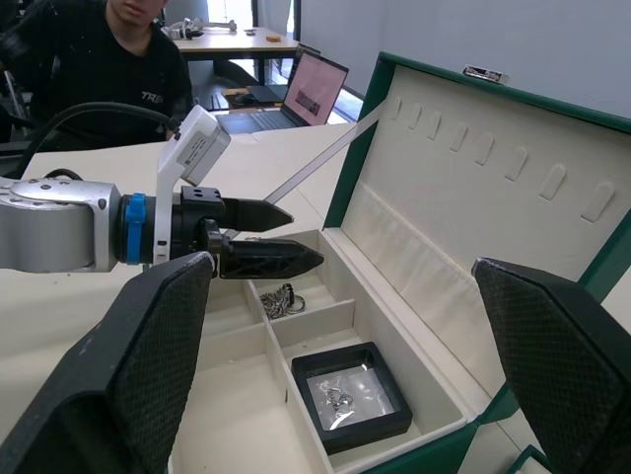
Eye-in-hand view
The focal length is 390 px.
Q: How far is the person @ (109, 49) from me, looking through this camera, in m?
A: 1.011 m
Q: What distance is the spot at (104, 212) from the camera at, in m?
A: 0.238 m
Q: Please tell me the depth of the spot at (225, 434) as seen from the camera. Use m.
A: 0.260 m
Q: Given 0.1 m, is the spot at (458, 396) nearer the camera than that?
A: No
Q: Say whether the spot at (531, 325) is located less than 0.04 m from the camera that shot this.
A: No
